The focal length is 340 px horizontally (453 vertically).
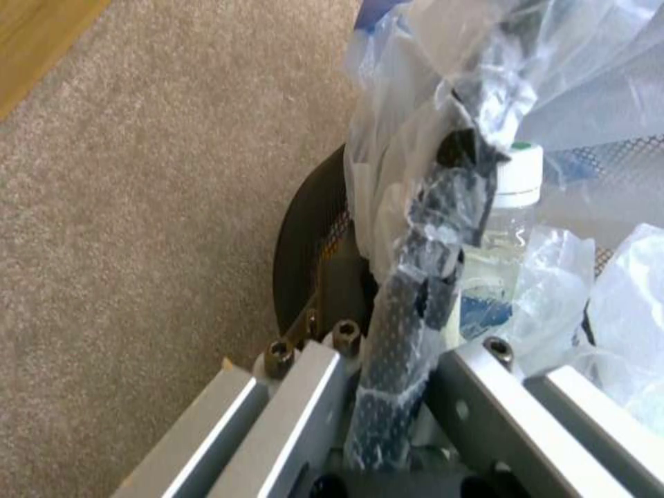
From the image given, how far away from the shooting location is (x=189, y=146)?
0.35 m

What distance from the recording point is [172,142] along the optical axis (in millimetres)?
341

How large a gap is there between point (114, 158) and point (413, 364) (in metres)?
0.33

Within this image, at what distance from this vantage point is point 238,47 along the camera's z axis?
394mm

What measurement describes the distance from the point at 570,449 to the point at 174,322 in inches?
12.18

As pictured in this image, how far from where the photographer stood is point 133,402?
0.934 ft

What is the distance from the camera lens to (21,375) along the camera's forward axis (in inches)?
10.33

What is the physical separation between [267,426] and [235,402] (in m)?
0.01

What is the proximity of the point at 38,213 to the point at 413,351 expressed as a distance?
0.34m

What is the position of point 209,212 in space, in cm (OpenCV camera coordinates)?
(-12.4, -3.0, 34.0)

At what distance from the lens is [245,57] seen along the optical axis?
394 millimetres

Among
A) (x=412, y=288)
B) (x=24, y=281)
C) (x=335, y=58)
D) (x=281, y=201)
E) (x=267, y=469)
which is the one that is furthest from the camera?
(x=335, y=58)

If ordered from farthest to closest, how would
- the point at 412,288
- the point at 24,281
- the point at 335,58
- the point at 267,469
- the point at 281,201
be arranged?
the point at 335,58, the point at 281,201, the point at 24,281, the point at 412,288, the point at 267,469

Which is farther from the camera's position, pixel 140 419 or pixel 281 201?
pixel 281 201

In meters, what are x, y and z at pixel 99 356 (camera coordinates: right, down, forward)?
(-0.198, 0.067, 0.283)

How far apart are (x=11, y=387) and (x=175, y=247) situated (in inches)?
5.66

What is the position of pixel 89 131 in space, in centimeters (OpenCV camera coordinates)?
(-23.0, -8.6, 31.5)

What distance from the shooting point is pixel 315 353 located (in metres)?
0.10

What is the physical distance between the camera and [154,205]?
1.059 feet

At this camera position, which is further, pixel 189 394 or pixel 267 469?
pixel 189 394

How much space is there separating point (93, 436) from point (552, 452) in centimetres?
32.4

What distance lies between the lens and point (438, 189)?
9.4cm

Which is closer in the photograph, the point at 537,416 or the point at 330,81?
the point at 537,416
